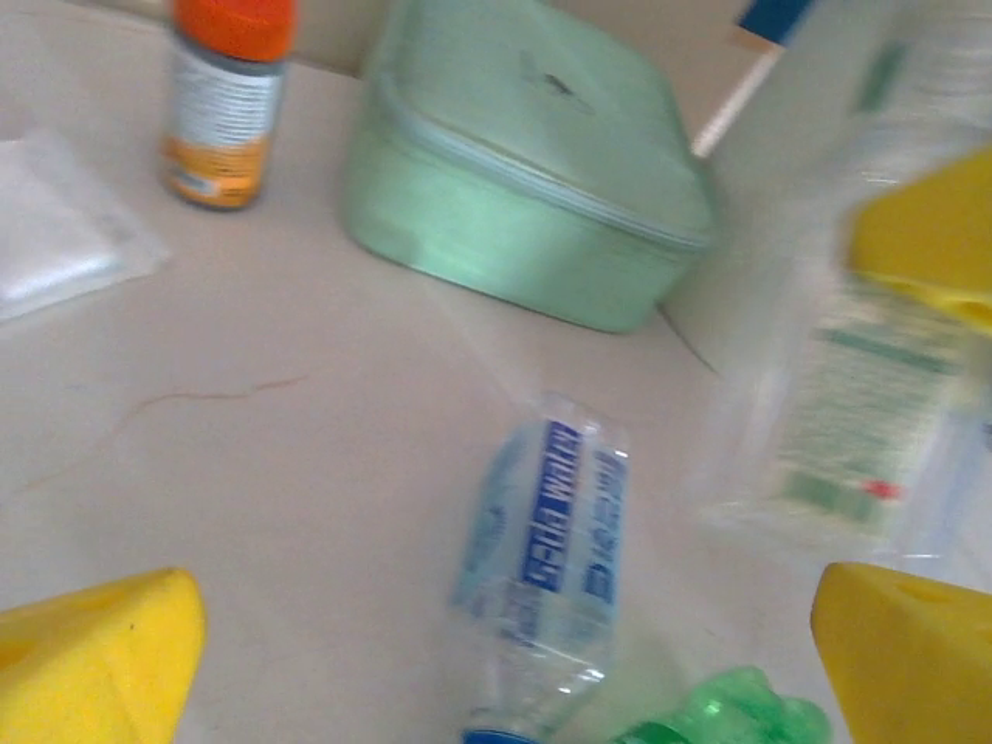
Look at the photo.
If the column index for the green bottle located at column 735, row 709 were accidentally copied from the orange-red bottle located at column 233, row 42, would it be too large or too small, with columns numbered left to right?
too small

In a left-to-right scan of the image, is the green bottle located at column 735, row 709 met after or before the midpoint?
after

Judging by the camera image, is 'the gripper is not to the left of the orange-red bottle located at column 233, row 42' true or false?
true

